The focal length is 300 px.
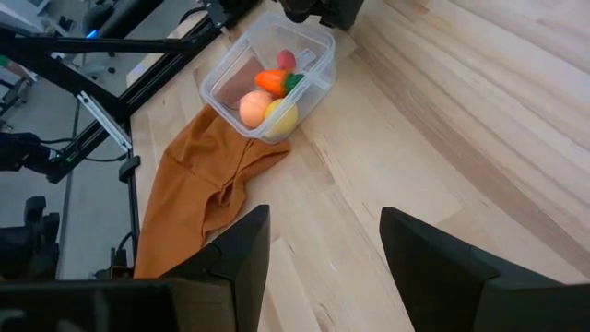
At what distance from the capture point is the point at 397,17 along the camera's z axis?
42.2 centimetres

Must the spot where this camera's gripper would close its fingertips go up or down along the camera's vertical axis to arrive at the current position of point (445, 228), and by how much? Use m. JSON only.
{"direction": "down", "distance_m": 0.038}

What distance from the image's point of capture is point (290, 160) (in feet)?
1.346

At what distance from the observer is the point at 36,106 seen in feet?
10.153

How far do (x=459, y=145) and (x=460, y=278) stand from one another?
283 millimetres

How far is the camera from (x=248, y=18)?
0.616 metres

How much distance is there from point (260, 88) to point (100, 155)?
0.471 m

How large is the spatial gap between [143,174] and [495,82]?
568mm

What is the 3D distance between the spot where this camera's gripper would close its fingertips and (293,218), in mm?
265

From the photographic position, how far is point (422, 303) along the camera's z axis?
82 mm

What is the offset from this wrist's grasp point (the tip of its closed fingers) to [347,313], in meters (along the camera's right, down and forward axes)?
(0.044, 0.124, 0.187)

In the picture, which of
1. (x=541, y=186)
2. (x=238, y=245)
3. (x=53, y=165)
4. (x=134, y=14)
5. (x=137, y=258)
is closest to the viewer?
(x=238, y=245)

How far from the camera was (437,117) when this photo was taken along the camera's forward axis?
0.334 m

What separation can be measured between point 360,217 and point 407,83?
177 millimetres

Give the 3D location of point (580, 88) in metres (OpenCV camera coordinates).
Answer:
(0.269, -0.075, 0.279)

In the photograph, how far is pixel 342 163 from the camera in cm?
36.8

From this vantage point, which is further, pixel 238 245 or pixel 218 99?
pixel 218 99

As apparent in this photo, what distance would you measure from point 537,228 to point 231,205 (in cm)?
33.3

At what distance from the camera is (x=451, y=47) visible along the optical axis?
361mm

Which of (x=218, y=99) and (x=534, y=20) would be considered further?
(x=218, y=99)

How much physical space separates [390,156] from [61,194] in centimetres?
237.9

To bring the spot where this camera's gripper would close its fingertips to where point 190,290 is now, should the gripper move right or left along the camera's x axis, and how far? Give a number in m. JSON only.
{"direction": "left", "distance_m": 0.025}

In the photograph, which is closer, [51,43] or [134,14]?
[51,43]

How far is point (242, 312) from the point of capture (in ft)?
0.233

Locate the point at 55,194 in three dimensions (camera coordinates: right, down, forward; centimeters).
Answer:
(-163.5, 17.5, 206.1)

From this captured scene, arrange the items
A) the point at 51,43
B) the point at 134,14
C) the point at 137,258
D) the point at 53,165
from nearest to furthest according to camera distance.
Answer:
the point at 137,258
the point at 51,43
the point at 53,165
the point at 134,14

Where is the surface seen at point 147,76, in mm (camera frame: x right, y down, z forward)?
(-338, -216, 695)
